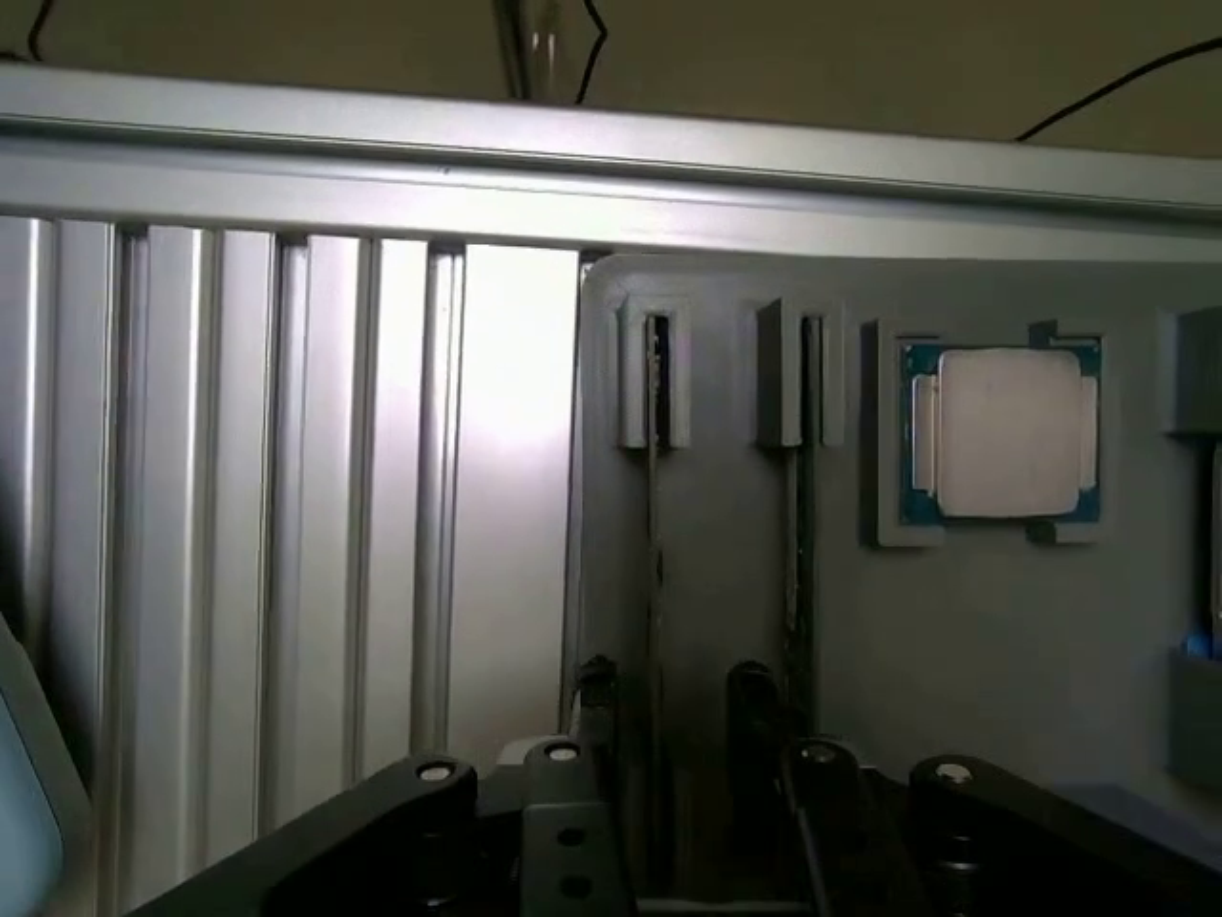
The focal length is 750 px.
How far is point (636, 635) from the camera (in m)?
0.193
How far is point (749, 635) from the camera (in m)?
0.195
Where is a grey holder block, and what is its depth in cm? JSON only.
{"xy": [1190, 765], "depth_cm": 19.9}
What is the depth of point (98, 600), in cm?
19.3
